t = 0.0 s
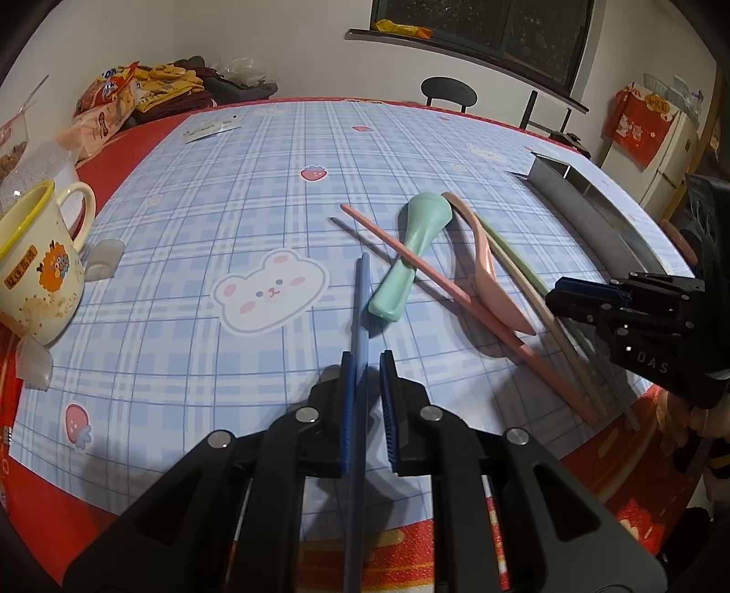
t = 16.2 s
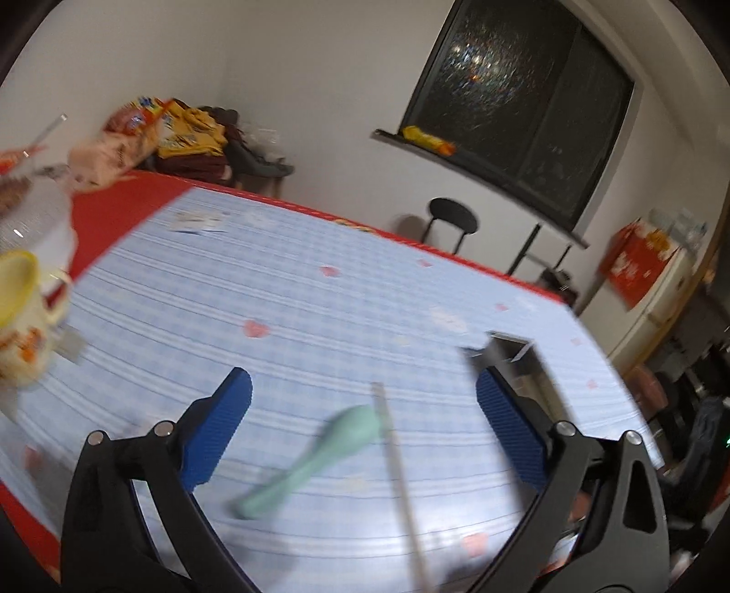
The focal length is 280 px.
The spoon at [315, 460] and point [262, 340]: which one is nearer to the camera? the spoon at [315, 460]
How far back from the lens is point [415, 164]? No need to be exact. 119cm
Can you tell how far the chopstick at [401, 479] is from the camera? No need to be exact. 19cm
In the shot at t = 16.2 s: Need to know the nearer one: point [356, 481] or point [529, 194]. point [356, 481]
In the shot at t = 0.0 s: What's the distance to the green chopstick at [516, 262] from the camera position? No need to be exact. 19cm
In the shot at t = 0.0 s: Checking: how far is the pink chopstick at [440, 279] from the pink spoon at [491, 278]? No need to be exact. 3cm
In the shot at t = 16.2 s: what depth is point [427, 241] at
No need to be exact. 138cm
